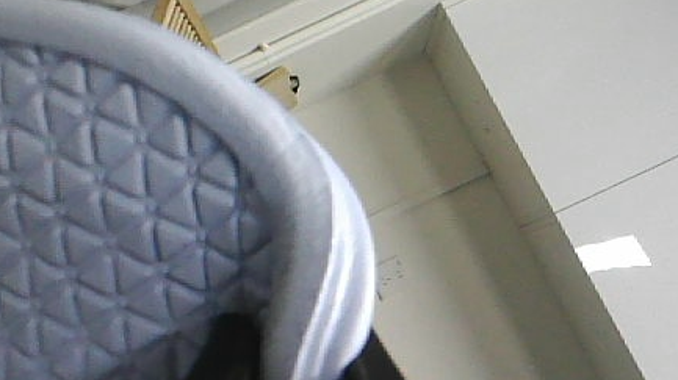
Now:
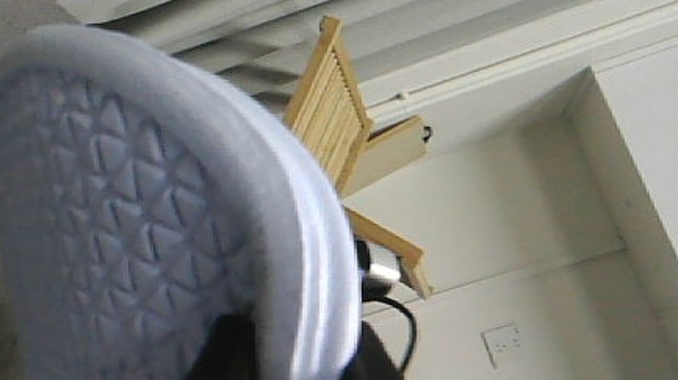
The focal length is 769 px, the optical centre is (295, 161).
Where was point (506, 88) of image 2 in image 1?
[364, 30]
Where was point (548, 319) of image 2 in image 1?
[427, 248]
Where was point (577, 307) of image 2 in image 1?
[452, 233]
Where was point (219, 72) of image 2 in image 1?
hidden
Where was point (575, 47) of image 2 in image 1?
out of view
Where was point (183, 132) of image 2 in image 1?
moved
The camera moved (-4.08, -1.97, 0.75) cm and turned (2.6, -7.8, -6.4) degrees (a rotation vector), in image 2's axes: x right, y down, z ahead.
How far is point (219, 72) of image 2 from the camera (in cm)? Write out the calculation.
Same point in image 1: hidden, so can't triangulate
Depth ≈ 112.0 cm
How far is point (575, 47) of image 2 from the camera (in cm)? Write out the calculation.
Same point in image 1: out of view, so can't triangulate
Depth ≈ 135.4 cm
